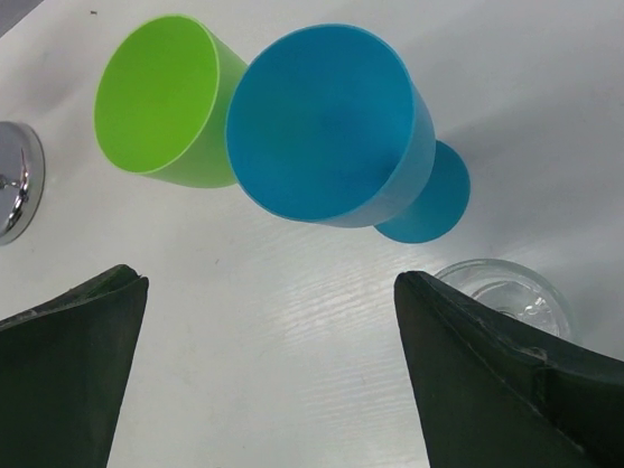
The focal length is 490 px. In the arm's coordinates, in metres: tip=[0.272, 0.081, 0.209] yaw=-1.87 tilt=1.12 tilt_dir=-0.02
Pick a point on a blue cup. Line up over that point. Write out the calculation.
Blue cup: at (341, 161)
Going straight down, the gripper lands at: (424, 294)
Error right in the image ≈ -0.023 m
Error up in the image ≈ 0.072 m
Image right, in the arm's axes = (cos(yaw), sin(yaw)) = (cos(-1.87), sin(-1.87)) = (-0.295, -0.956)
Image up, in the arm's axes = (-sin(yaw), cos(yaw)) = (0.956, -0.295)
Move = error right × image right + error up × image up = -0.023 × (-0.295, -0.956) + 0.072 × (0.956, -0.295) = (0.076, 0.001) m
New position = tip + move = (0.272, 0.081) + (0.076, 0.001) = (0.348, 0.082) m
Distance to move = √(0.076² + 0.001²) = 0.076 m
Lined up already (within 0.02 m)? 0.076 ≥ 0.02, so no
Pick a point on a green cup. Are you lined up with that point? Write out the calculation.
Green cup: at (173, 73)
Going straight down, the gripper lands at: (424, 294)
Error right in the image ≈ -0.101 m
Error up in the image ≈ 0.122 m
Image right, in the arm's axes = (cos(yaw), sin(yaw)) = (cos(-1.87), sin(-1.87)) = (-0.295, -0.956)
Image up, in the arm's axes = (-sin(yaw), cos(yaw)) = (0.956, -0.295)
Move = error right × image right + error up × image up = -0.101 × (-0.295, -0.956) + 0.122 × (0.956, -0.295) = (0.146, 0.061) m
New position = tip + move = (0.272, 0.081) + (0.146, 0.061) = (0.418, 0.142) m
Distance to move = √(0.146² + 0.061²) = 0.158 m
Lined up (within 0.02 m)? 0.158 ≥ 0.02, so no
